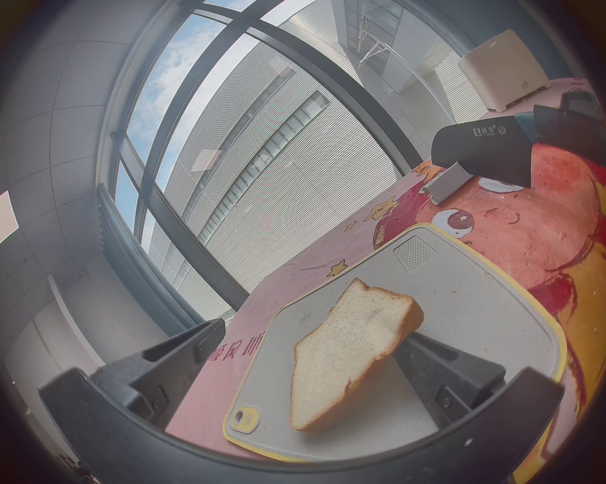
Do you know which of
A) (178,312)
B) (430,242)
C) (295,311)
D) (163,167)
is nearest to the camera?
(430,242)

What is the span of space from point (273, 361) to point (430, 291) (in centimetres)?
15.2

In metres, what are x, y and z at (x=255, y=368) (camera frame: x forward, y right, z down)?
(0.147, -0.050, 0.138)

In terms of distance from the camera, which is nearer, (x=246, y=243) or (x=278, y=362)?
(x=278, y=362)

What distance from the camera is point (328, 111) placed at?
642 mm

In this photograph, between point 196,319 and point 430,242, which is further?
point 196,319

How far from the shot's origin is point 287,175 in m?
0.826

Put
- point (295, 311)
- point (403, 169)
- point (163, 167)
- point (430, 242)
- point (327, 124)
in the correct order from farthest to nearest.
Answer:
point (163, 167) → point (327, 124) → point (403, 169) → point (295, 311) → point (430, 242)

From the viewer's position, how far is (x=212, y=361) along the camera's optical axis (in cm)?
24.2

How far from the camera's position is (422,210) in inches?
7.03

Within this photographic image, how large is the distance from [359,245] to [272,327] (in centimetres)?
17.4

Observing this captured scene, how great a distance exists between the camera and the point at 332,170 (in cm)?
76.2

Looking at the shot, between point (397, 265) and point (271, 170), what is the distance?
0.843 m

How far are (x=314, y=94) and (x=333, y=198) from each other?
20.61 inches

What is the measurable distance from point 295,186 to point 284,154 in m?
0.178

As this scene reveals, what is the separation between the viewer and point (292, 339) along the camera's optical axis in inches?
6.07

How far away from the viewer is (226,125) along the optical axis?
2.519ft

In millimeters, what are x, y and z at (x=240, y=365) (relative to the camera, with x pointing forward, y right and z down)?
(172, -78, 158)

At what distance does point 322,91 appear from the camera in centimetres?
59.9

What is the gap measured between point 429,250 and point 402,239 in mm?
46

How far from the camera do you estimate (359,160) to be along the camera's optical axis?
708 mm

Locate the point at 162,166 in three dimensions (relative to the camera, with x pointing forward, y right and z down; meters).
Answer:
(0.950, -1.060, -0.564)

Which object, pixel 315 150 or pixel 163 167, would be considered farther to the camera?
pixel 163 167
